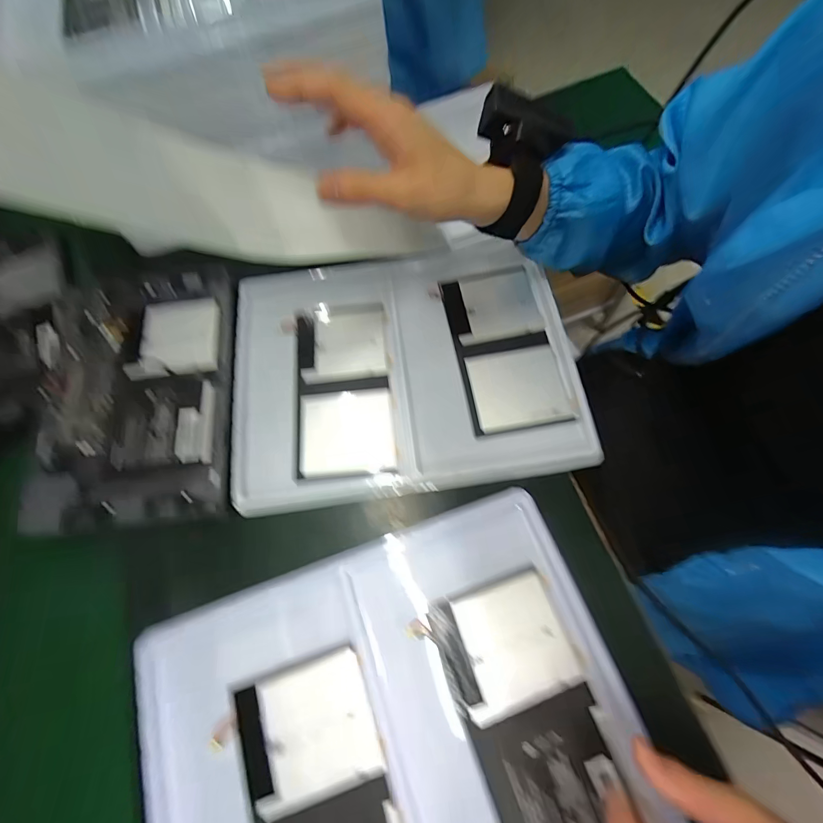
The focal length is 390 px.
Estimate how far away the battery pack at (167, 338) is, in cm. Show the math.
Edge pixels: (125, 367), (218, 367)
Real size ≈ 9.1 cm
Size in pixels = 218 - 125 = 93 px
Depth = focal length · real size / size in pixels = 390 · 9.1 / 93 = 38.2 cm
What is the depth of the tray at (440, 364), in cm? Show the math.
Edge pixels: (230, 418), (577, 369)
Real size ≈ 34.3 cm
Size in pixels = √((577 - 230)² + (418 - 369)²) = 350 px
Depth = focal length · real size / size in pixels = 390 · 34.3 / 350 = 38.2 cm
